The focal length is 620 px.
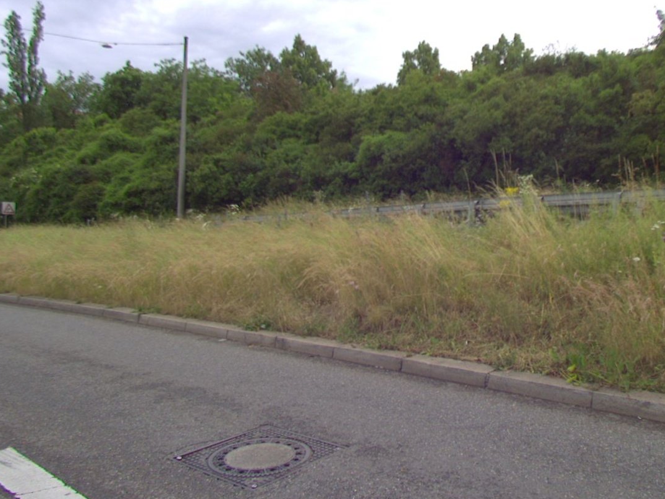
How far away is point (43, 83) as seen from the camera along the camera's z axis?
232 ft

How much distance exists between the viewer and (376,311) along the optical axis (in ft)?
24.0

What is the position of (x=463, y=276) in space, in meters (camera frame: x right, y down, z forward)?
(1.57, 0.32, 7.22)

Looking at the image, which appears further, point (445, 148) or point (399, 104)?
point (399, 104)

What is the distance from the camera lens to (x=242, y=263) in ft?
33.4

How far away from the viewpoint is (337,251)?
8733 millimetres

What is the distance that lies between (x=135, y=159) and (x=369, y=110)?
2332 cm

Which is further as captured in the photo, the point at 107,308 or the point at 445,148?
the point at 445,148

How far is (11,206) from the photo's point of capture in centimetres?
5070

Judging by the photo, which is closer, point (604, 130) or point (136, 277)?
point (136, 277)

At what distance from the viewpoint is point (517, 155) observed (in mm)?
25497

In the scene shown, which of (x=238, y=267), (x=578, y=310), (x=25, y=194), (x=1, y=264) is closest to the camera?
(x=578, y=310)

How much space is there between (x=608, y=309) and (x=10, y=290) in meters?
12.9

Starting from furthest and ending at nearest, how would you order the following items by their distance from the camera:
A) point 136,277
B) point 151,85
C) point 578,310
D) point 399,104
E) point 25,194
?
1. point 151,85
2. point 25,194
3. point 399,104
4. point 136,277
5. point 578,310

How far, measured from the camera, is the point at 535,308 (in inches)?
249

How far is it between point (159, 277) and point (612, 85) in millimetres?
20170

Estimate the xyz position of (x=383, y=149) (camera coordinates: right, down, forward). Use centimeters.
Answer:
(254, -478, 3021)

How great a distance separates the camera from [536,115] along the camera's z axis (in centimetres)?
2457

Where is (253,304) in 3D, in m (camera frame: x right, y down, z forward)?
(-1.08, 0.75, 8.99)

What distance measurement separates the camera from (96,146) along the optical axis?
51174mm

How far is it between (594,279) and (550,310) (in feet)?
1.80

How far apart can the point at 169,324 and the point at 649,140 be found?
1909 cm

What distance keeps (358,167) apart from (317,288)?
907 inches
